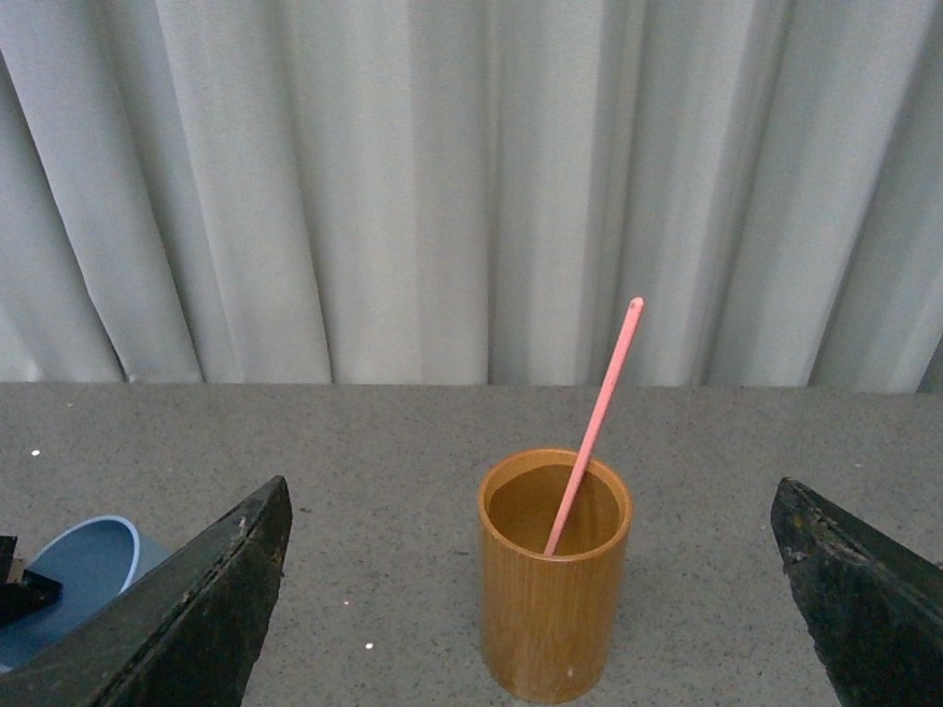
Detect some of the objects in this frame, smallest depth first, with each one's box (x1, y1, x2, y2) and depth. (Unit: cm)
orange cup: [477, 449, 634, 704]; 30.0 cm
pink straw: [544, 298, 644, 555]; 30.0 cm
gray curtain: [0, 0, 943, 392]; 53.4 cm

